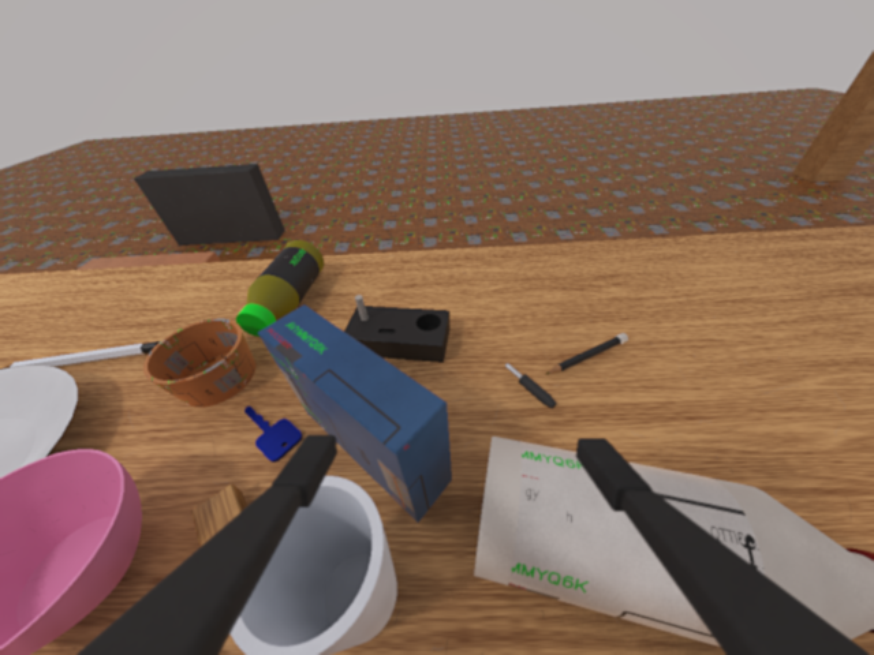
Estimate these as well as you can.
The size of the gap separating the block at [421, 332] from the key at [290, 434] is 73 mm.
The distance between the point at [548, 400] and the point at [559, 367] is 35 mm.
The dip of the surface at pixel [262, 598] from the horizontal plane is 85 deg.
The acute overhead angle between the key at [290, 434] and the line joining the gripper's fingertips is 37 deg.
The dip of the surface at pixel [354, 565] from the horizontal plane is 0 deg.
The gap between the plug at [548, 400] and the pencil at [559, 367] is 13 mm.
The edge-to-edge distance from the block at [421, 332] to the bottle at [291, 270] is 66 mm.
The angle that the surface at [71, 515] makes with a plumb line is 35 deg.
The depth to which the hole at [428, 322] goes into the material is 16 mm.
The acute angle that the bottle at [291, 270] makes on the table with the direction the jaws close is 84 deg.
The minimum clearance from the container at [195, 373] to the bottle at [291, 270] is 9 mm.
